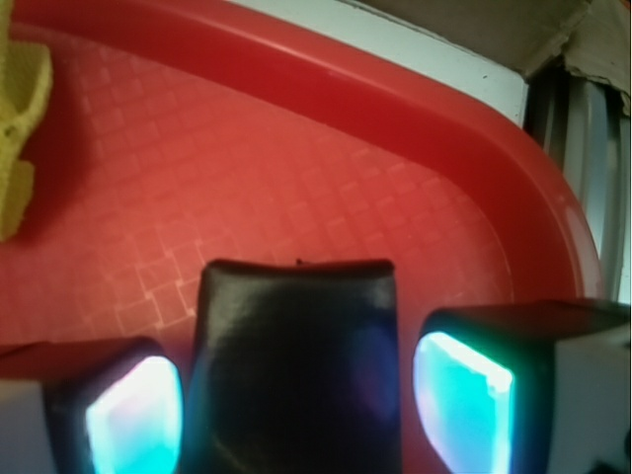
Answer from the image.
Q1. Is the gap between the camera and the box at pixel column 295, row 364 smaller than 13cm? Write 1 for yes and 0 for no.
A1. 1

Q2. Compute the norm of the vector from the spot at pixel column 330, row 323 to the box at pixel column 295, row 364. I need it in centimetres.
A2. Approximately 1cm.

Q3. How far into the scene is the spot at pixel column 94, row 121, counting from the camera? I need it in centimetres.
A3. Approximately 9cm.

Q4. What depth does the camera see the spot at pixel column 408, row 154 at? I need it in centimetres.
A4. Approximately 10cm.

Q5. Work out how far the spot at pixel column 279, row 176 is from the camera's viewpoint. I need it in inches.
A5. Approximately 4in.

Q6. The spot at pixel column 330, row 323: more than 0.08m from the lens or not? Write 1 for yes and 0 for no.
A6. 0

